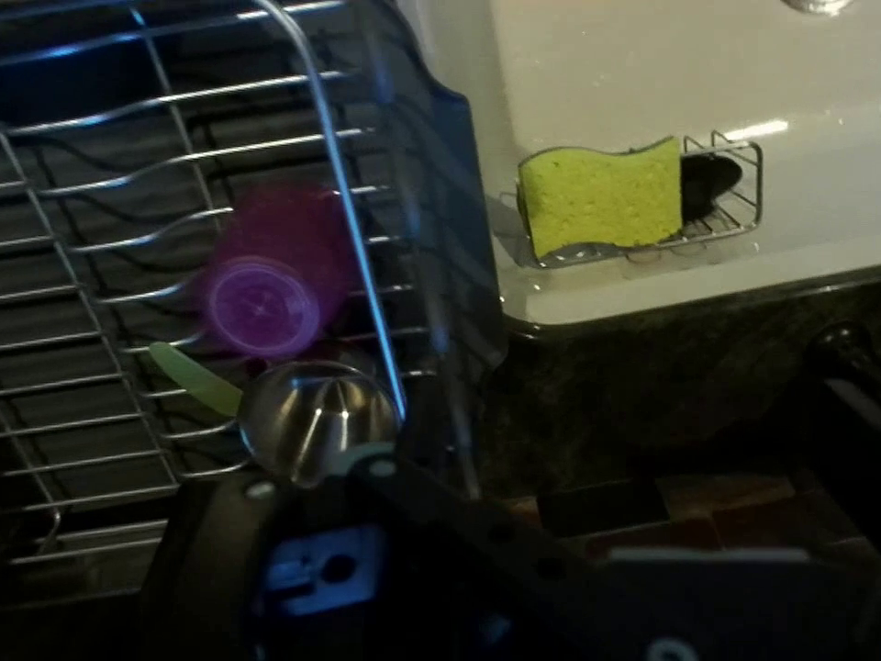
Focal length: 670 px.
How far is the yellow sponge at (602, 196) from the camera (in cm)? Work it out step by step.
Real span ≈ 11.7 cm
Endpoints: (523, 206), (679, 187)
Apparent span = √((679 - 523)² + (206 - 187)²) = 157 px
Distance = focal length × real span / apparent span = 670 × 11.7 / 157 = 49.9 cm
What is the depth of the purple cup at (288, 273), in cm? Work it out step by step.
Real span ≈ 6.4 cm
Endpoints: (221, 237), (343, 303)
Apparent span = √((343 - 221)² + (303 - 237)²) = 139 px
Distance = focal length × real span / apparent span = 670 × 6.4 / 139 = 30.8 cm
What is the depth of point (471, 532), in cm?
9.2
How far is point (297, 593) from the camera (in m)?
0.111
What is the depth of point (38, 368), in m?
0.429
